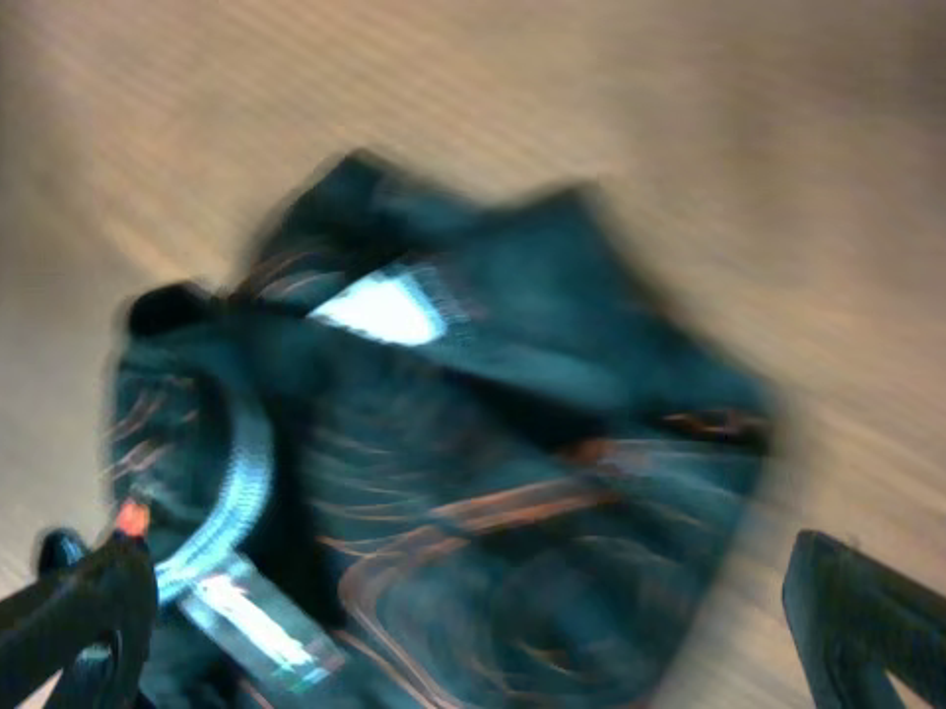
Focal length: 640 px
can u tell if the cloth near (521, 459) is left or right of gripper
Right
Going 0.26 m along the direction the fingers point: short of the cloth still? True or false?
False
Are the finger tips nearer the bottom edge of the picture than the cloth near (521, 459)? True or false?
True
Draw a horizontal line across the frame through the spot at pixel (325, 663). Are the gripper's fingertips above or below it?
Above
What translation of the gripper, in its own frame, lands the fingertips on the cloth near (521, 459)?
Right by 0.019 m / down by 0.056 m / forward by 0.115 m
